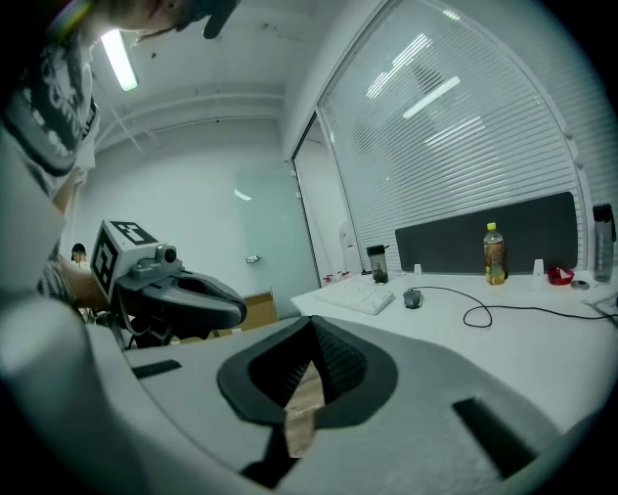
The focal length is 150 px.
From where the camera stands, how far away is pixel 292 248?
1988 millimetres

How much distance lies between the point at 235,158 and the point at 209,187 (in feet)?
1.90

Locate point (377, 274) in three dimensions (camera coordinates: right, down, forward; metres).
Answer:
(0.355, 0.140, 0.713)

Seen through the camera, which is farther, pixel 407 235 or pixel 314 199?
pixel 314 199

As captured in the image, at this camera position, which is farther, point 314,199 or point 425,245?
point 314,199

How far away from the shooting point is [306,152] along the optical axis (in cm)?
215.9

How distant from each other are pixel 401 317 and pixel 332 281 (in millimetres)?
1875

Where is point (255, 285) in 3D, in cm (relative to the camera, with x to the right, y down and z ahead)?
(-70.6, 50.2, 186.1)

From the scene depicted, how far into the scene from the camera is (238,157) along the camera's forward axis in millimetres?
1893

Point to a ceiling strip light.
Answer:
[117,60]

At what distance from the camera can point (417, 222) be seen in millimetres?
661

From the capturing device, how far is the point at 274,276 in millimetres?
1916

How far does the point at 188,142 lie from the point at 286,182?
6.100 ft

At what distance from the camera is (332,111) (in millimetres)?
1007

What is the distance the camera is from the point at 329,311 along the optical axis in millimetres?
555

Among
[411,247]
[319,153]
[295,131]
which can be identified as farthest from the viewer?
[319,153]

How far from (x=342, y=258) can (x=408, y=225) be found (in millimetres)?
1780

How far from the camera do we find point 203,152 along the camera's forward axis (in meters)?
1.75
